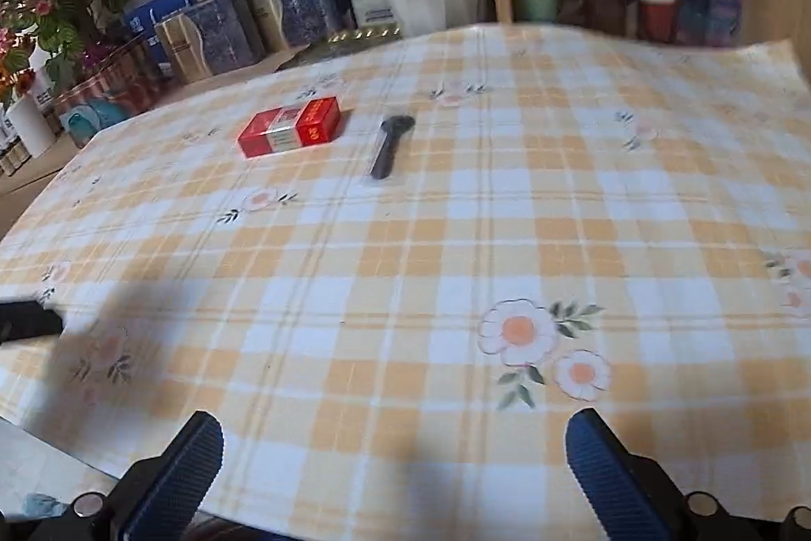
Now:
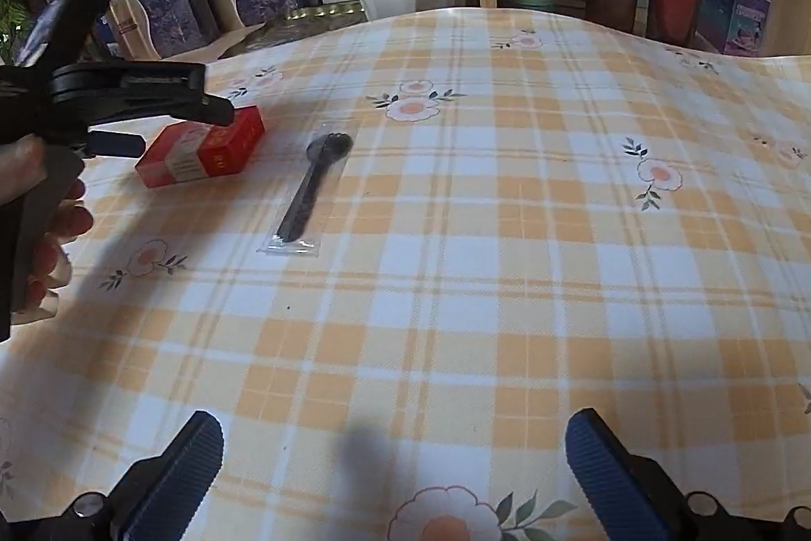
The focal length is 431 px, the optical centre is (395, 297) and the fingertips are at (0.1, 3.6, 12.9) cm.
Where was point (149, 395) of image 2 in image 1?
[280, 276]
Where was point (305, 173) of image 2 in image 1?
[383, 140]
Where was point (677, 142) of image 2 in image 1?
[657, 111]
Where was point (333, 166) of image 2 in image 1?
[404, 134]
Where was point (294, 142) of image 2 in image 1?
[368, 122]
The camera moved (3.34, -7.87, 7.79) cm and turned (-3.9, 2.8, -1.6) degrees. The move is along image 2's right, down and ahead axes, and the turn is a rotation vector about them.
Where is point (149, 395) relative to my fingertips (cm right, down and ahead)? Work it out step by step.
Match in image 1: (280, 276)
Lens distortion: too large to triangulate
Depth ≈ 17.7 cm
Right of the camera ≈ -11.7 cm
Down from the camera ≈ 4.7 cm
From the fingertips = (right, down, depth) - fingertips = (-11.7, 4.7, 17.7) - (0.1, 3.6, 12.9) = (-11.8, 1.1, 4.8) cm
Between the fingers? no
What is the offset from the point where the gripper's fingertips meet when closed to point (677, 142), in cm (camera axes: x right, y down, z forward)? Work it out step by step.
Match in image 1: (657, 111)
Lens distortion: too large to triangulate
Depth ≈ 23.9 cm
Right of the camera ≈ 19.7 cm
Down from the camera ≈ -10.8 cm
From the fingertips = (right, down, depth) - fingertips = (19.7, -10.8, 23.9) - (0.1, 3.6, 12.9) = (19.6, -14.4, 11.0) cm
Between the fingers? no
